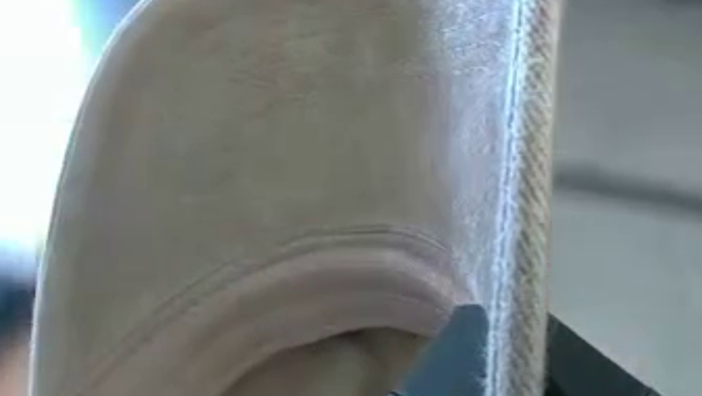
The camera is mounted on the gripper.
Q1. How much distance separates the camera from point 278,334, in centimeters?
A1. Approximately 19.6 cm

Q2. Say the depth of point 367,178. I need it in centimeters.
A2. Approximately 18.4 cm

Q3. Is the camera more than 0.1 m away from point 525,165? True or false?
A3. False

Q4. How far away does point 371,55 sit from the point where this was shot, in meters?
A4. Approximately 0.177 m

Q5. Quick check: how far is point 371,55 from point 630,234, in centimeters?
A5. Approximately 163.4 cm

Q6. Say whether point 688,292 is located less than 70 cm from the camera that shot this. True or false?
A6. False

